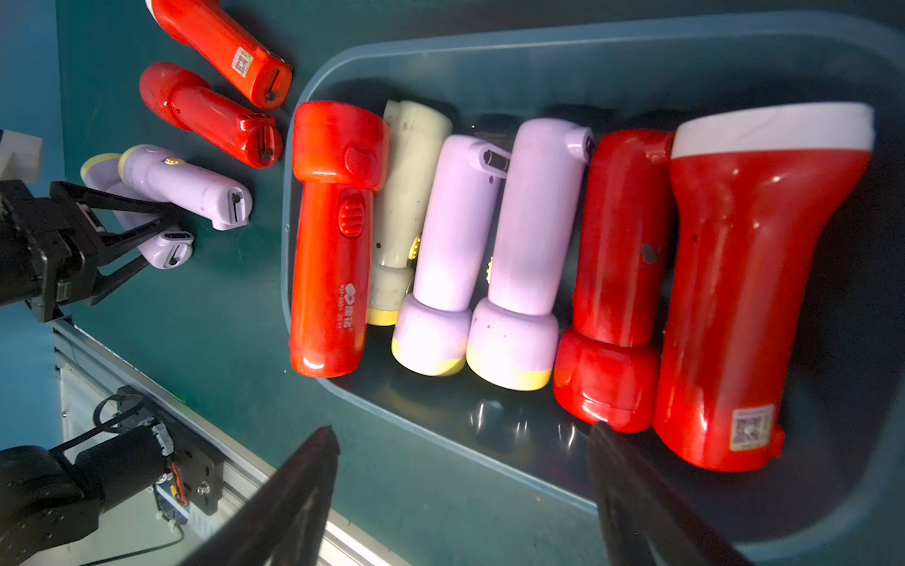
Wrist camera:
Is the pale green flashlight near <407, 195> beyond where the jaws end up after a 26cm advance along their pointing direction?
Answer: No.
Is the storage box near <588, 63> beyond where the jaws end up after a 12cm advance along their pointing direction?
Answer: No.
Is the white-rimmed red flashlight near <749, 294> beyond where the jaws end up after a 4cm advance along their pointing direction?
Answer: No.
To center the white-rimmed red flashlight near <749, 294> on the gripper's axis, what sideways and vertical motion is required? Measure in centimetres.
Answer: right by 9.9; up by 3.3
how far sideways is the storage box from the tool tip
Measure in centimetres.
Answer: right by 5.3
What lateral and vertical jog brings the TCP onto the line toward the pale green flashlight near <407, 195>? Measure in centimetres.
Answer: left by 2.6; up by 4.2
